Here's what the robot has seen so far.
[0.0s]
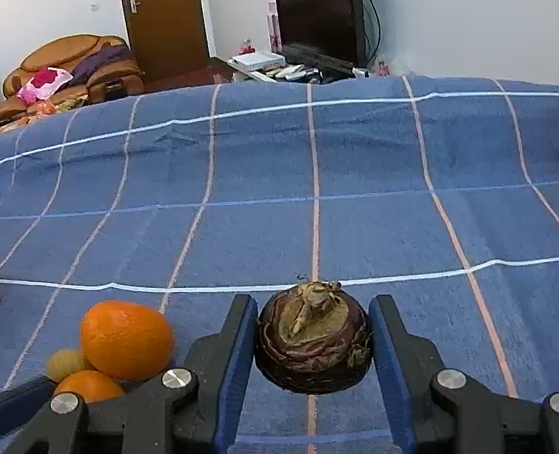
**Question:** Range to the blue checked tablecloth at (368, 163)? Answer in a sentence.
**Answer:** The blue checked tablecloth at (368, 163) sits about 30.0 centimetres away.

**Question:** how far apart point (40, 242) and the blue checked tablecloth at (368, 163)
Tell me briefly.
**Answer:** Estimated: 29.1 centimetres.

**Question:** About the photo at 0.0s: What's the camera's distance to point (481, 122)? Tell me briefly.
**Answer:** 28.2 centimetres from the camera.

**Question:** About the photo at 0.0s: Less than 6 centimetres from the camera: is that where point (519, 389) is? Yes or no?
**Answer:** no

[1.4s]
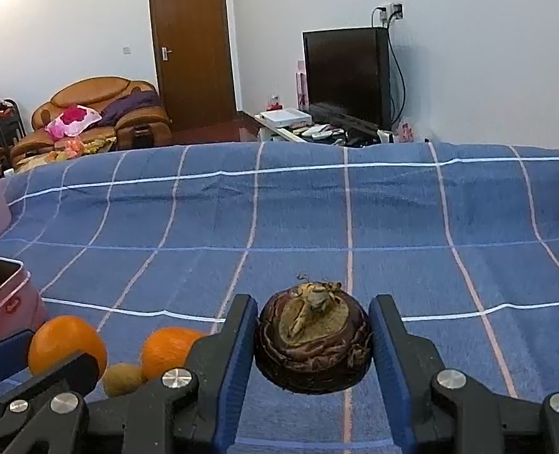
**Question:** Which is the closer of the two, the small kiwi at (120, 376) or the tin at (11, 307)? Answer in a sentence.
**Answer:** The small kiwi sits closer.

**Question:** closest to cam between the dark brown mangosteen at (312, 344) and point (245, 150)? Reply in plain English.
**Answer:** The dark brown mangosteen at (312, 344), by the look of it.

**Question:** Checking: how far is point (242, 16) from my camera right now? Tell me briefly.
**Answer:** Roughly 362.3 centimetres from the viewpoint.

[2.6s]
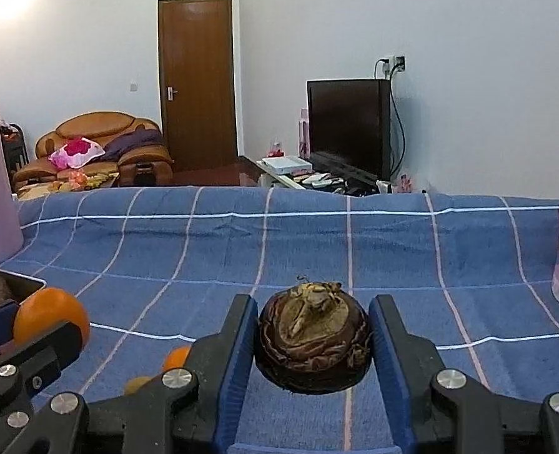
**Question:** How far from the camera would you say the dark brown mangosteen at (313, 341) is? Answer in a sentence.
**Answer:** Its depth is about 10.8 centimetres.

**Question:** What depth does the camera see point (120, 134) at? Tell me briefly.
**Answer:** 357.6 centimetres, roughly.

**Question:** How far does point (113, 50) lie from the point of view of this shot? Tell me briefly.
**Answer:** Roughly 368.9 centimetres.

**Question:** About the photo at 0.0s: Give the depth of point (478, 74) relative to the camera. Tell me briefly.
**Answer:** Around 105.6 centimetres.

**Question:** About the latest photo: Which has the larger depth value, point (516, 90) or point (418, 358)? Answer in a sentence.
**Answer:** Point (516, 90) sits farther back.

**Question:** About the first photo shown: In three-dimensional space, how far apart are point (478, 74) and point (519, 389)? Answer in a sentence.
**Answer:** I'd say 121.0 centimetres.

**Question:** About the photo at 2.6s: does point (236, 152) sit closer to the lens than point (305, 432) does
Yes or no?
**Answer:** no

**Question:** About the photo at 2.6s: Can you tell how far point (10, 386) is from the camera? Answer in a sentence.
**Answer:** I'd say 9.2 centimetres.

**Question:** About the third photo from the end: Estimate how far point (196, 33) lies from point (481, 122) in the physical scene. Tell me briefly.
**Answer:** Approximately 433.8 centimetres.

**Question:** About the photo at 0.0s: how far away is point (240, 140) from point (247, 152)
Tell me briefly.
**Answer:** About 1.3 centimetres apart.

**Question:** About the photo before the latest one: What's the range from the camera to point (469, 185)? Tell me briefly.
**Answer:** 32.5 centimetres.

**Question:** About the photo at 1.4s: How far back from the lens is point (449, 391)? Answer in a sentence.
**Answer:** It's roughly 6.9 centimetres from the lens.

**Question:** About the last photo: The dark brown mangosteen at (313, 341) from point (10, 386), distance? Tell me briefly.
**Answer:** About 9.8 centimetres apart.

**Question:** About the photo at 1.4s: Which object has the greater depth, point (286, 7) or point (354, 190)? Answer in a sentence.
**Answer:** The more distant is point (286, 7).

